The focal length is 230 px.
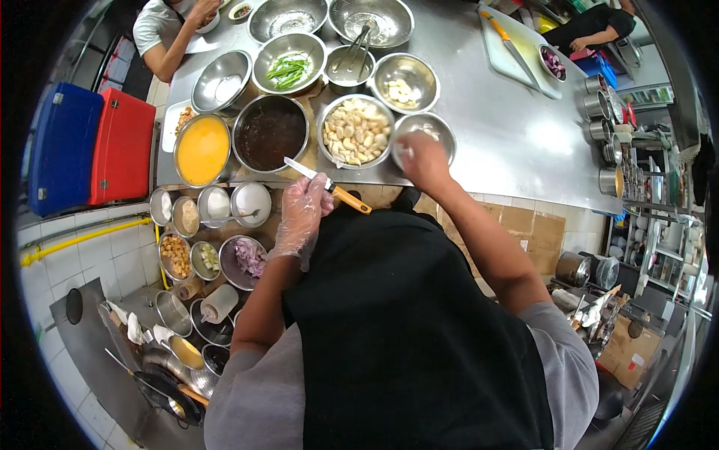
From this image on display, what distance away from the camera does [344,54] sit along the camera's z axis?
46.3 centimetres

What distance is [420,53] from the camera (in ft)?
1.783

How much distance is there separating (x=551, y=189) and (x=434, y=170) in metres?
0.637

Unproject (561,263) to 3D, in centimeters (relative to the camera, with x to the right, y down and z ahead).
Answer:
(206.4, 44.5, 184.2)

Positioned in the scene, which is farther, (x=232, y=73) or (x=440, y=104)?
(x=440, y=104)

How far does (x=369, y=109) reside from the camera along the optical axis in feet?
1.657

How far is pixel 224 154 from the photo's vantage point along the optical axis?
0.423m

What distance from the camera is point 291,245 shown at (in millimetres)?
371

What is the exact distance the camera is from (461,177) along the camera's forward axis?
2.056 feet

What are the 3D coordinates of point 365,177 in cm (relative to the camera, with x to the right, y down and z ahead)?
(-1.3, -11.4, 58.4)

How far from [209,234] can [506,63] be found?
1160mm

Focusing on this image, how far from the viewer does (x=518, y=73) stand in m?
0.566

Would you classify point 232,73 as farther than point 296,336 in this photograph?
Yes

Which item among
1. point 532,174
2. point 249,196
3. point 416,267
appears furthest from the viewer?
point 532,174

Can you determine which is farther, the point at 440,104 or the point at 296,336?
the point at 440,104

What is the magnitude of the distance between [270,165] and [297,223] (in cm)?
20.2

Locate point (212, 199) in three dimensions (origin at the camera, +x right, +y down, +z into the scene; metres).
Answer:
(-0.468, -0.068, 0.560)

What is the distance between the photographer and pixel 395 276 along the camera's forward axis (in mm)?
321

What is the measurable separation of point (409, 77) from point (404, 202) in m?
0.970

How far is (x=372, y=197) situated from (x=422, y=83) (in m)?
0.982

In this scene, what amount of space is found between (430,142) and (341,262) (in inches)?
10.61

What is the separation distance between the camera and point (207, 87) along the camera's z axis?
1.305 feet

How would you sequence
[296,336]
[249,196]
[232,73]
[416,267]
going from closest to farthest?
1. [296,336]
2. [416,267]
3. [232,73]
4. [249,196]
